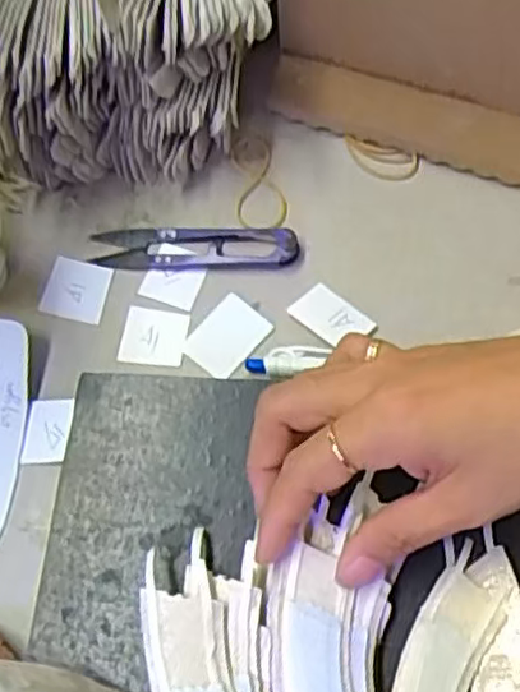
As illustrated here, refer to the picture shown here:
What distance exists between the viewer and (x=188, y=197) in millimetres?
421

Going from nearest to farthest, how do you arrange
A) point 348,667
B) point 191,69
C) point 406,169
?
point 348,667
point 191,69
point 406,169

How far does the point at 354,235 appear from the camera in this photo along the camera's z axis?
1.306 ft

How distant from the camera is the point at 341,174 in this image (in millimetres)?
417

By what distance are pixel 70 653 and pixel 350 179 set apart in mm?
257

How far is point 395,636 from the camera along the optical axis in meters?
0.30

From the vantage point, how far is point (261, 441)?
0.991 ft

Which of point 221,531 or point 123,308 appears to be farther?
point 123,308

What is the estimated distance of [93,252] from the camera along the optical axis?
1.348 ft

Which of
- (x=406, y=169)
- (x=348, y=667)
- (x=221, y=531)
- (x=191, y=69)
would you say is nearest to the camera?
(x=348, y=667)

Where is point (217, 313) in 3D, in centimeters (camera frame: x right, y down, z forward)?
(-2.0, -1.5, 39.1)

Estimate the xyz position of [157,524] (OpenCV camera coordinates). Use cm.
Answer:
(-4.2, 7.3, 33.2)

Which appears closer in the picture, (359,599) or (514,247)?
(359,599)

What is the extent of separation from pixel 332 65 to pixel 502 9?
90mm

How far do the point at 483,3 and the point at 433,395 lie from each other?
20.2 centimetres

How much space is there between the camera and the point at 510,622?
0.29m

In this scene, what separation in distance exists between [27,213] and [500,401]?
266mm

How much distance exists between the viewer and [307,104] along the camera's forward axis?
0.42m

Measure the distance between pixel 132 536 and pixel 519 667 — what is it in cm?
15.9

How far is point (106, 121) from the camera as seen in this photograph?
0.40m

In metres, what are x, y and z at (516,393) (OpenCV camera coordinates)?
(0.085, 0.016, 0.265)

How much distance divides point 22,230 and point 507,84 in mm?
248

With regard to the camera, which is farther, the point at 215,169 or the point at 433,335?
the point at 215,169
